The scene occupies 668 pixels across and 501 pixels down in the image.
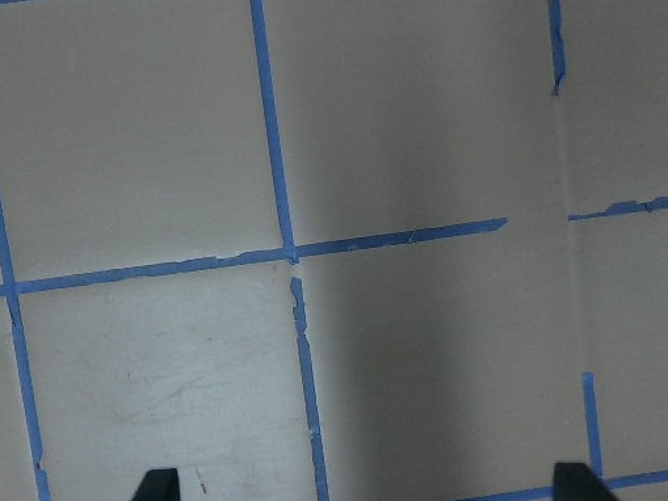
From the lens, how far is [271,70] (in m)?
0.508

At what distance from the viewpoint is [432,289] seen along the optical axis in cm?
52.3

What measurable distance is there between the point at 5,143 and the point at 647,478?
62.3cm

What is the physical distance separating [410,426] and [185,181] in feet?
0.937

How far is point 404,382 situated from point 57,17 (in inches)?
16.66

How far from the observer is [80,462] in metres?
0.519

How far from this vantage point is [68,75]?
0.502 meters

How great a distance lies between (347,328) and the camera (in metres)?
0.522

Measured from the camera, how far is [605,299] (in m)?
0.530

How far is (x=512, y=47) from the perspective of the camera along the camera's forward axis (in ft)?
1.690

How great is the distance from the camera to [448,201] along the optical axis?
20.47 inches

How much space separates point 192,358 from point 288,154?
0.193 m

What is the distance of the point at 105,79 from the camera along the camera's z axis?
0.503m

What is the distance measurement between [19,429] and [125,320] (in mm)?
134

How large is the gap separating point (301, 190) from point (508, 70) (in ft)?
0.657

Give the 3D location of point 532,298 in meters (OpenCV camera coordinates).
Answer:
(0.170, 0.041, 0.527)

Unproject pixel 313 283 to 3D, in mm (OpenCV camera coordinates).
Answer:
(-18, 29, 519)

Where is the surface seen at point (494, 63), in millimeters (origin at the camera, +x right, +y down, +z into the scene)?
(133, -156, 515)
